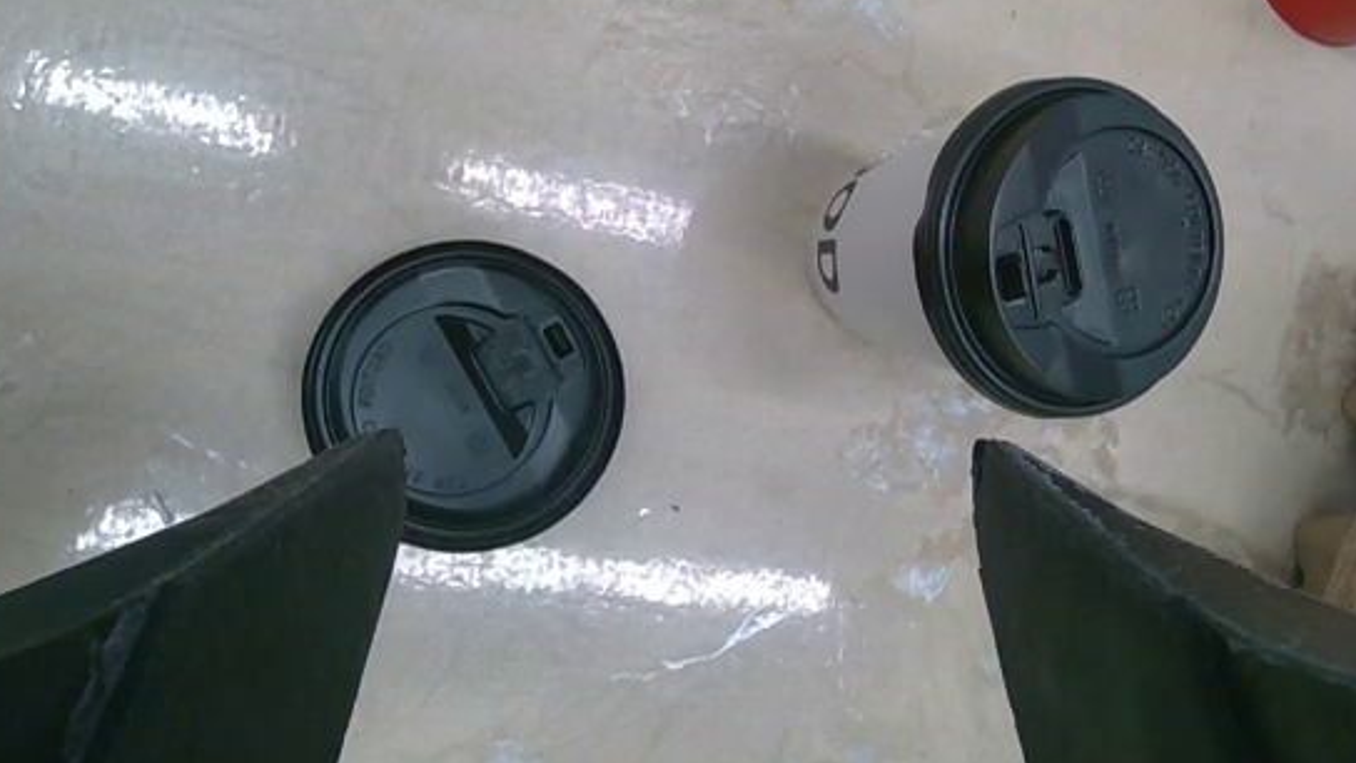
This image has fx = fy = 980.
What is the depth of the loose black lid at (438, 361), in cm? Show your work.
Real span ~ 9.3 cm
Opposite edges: (358, 283), (581, 500)
Span in pixels = sqrt((581 - 358)**2 + (500 - 283)**2) = 311 px
Distance = focal length * real span / span in pixels = 980 * 9.3 / 311 = 29.3 cm
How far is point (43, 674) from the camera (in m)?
0.070
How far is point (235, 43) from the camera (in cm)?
28.5
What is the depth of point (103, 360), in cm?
27.6
